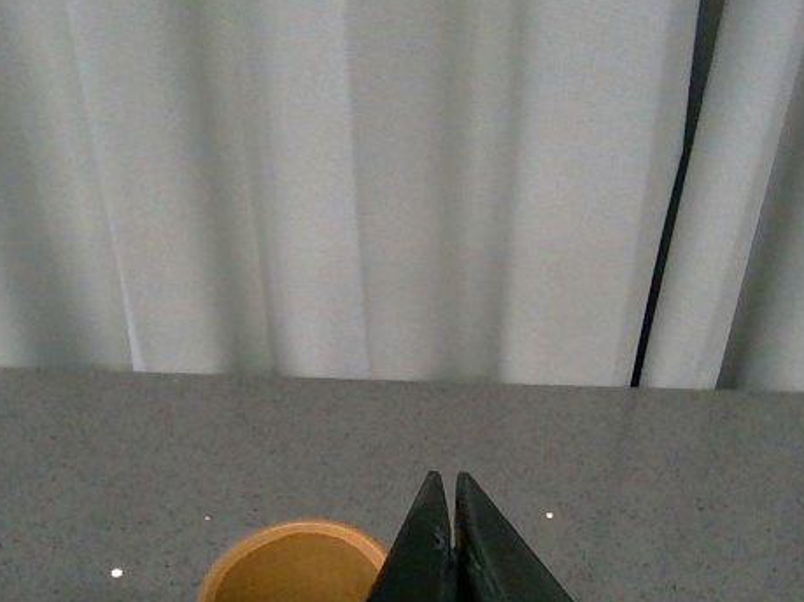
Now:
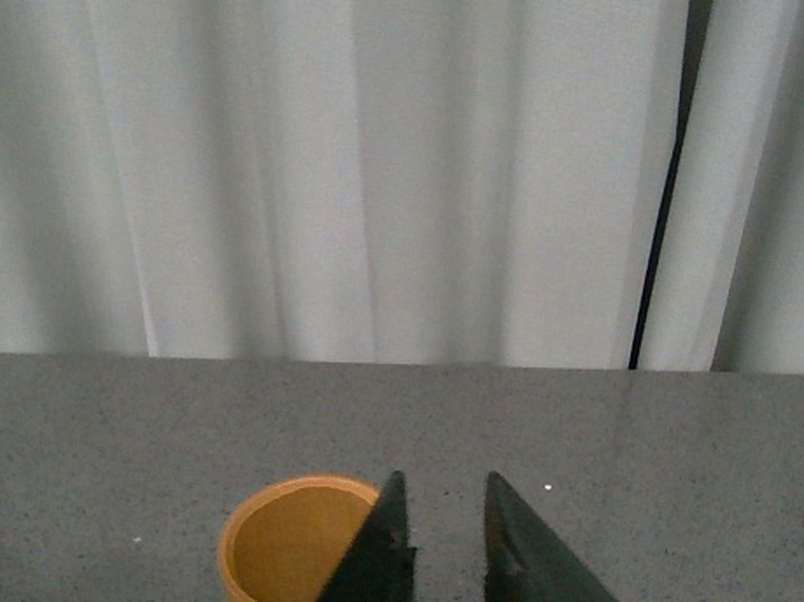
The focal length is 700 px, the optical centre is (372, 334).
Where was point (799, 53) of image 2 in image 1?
out of view
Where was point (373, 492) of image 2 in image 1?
[363, 537]
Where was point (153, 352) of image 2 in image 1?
[137, 366]
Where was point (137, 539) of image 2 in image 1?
[117, 572]
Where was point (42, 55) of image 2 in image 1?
[20, 56]
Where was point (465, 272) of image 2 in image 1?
[462, 285]
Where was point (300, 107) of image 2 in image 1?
[291, 114]
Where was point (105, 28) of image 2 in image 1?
[85, 30]
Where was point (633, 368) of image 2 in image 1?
[635, 385]
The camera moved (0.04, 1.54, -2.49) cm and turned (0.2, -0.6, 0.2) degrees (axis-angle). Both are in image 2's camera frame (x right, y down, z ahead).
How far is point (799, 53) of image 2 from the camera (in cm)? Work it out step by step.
Same point in image 1: out of view, so can't triangulate
Depth ≈ 52.4 cm
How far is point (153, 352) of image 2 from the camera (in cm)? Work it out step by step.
Same point in image 1: (137, 366)
Lens distortion: small
With the camera's turn undone = (137, 366) rotated by (-0.2, 0.6, -0.2) degrees = (145, 369)
Disparity in y = 369 - 352 = 17 px
Pixels from centre = 369 - 334 = 35 px
Depth = (focal length * move down - pixels from centre * move ahead) / disparity = (700 * 1.54 - 35 * (-2.49)) / 17 = (1078 - (-87.15)) / 17 = 1165.15 / 17 = 68.5 cm
